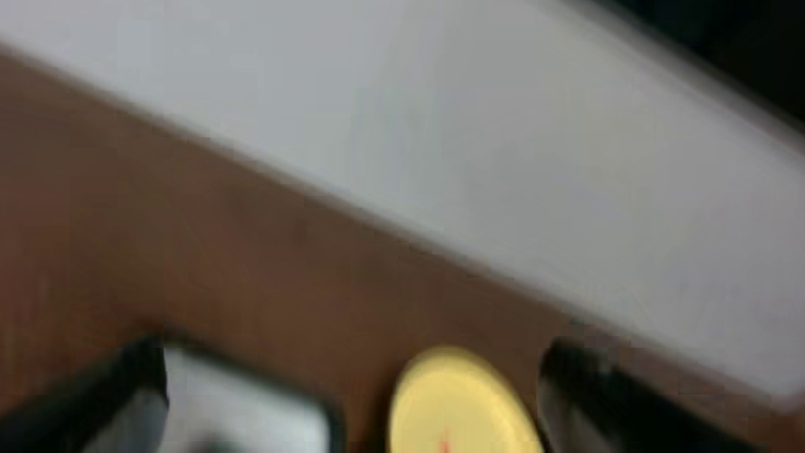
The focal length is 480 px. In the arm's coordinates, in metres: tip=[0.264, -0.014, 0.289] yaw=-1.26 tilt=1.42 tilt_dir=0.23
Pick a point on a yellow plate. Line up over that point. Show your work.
Yellow plate: pixel (460, 402)
Where the gripper would land: below the picture
Gap right in the picture ~ 0.276 m
Gap up in the picture ~ 0.211 m
Picture right, in the arm's axes = (cos(yaw), sin(yaw)) = (cos(-1.26), sin(-1.26)) = (0.306, -0.952)
Picture up, in the arm's axes = (-sin(yaw), cos(yaw)) = (0.952, 0.306)
Move = gap right * picture right + gap up * picture up = 0.276 * (0.306, -0.952) + 0.211 * (0.952, 0.306) = (0.285, -0.198) m
Target = tip + move = (0.264, -0.014) + (0.285, -0.198) = (0.549, -0.212) m
Length of the move = sqrt(0.285**2 + (-0.198)**2) = 0.347 m
Already lined up (within 0.02 m)? 0.347 >= 0.02, so no
